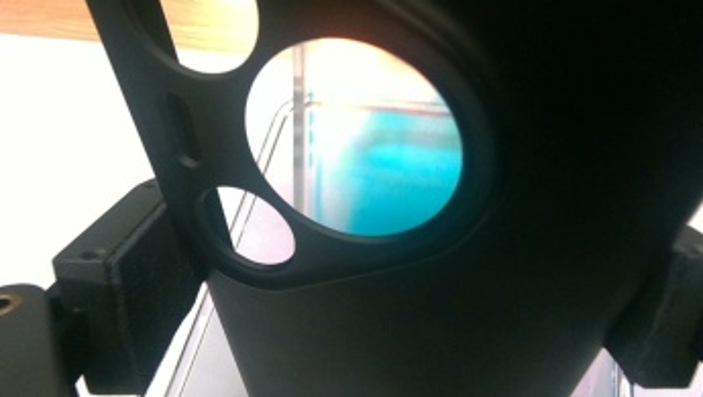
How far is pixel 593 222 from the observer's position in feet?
0.21

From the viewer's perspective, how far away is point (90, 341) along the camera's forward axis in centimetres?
7.0

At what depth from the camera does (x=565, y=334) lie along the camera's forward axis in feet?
0.26

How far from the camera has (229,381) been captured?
0.577ft

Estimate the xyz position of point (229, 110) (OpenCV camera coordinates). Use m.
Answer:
(-0.018, -0.013, 0.065)

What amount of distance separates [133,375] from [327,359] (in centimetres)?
3.6

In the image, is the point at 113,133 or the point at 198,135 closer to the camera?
the point at 198,135

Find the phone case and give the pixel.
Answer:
(477, 298)

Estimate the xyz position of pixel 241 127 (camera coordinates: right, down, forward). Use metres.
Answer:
(-0.017, -0.011, 0.067)

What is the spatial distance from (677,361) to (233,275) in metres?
0.08

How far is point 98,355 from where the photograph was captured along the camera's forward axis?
0.07m

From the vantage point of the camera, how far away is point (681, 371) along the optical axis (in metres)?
0.07

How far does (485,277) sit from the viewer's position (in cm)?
7.1

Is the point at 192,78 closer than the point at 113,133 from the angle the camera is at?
Yes

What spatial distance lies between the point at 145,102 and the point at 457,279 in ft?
0.19

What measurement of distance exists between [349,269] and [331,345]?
21 millimetres

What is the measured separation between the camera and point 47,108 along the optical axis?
0.28 metres

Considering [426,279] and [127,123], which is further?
[127,123]
